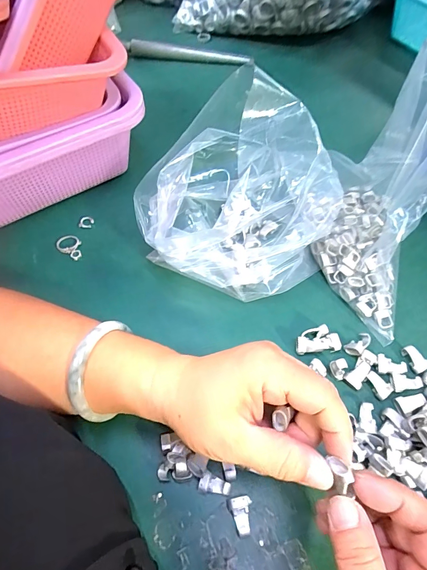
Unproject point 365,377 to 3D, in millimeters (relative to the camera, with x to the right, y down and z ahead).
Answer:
(122, 74, 280)

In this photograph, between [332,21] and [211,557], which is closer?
[211,557]

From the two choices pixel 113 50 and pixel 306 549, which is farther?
pixel 113 50

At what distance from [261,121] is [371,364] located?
0.737ft

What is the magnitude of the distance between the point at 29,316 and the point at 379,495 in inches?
9.39

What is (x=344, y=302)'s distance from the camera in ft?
1.07

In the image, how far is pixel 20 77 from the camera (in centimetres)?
25.6

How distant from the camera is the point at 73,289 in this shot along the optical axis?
13.30 inches

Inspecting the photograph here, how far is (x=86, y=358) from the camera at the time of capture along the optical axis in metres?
0.22

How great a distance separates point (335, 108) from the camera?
1.652 feet

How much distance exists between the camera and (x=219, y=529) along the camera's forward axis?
9.29 inches

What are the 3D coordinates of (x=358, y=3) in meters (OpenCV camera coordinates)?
(0.226, -0.440, 0.544)

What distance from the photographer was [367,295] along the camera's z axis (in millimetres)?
317

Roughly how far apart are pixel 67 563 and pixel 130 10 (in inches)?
32.32

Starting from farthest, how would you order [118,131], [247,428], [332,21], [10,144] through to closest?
1. [332,21]
2. [118,131]
3. [10,144]
4. [247,428]

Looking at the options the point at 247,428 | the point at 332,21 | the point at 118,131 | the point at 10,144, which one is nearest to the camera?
the point at 247,428

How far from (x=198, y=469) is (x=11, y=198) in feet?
0.96

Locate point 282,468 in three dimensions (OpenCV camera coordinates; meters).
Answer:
(0.035, 0.094, 0.178)

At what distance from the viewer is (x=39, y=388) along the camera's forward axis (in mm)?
229

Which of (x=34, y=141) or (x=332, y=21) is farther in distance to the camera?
(x=332, y=21)

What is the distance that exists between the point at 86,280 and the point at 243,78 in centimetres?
23.5

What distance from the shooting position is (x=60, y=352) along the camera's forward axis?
0.756ft

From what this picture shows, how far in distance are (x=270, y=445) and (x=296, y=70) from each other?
54.2 cm
